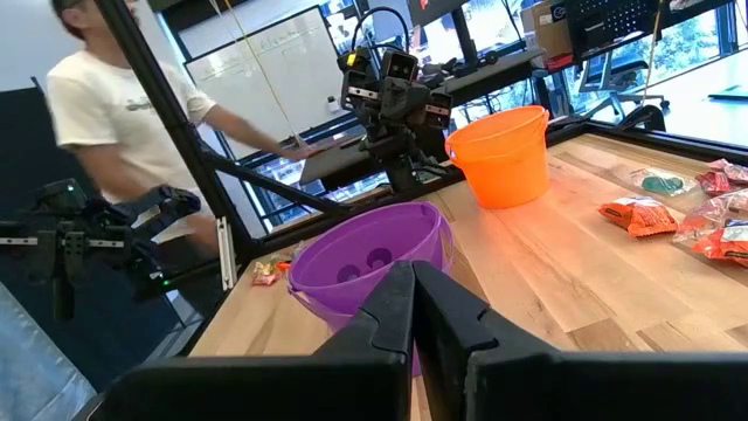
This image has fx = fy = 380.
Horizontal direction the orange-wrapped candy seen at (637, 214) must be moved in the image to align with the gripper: left.
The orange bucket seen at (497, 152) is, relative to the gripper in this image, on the right.
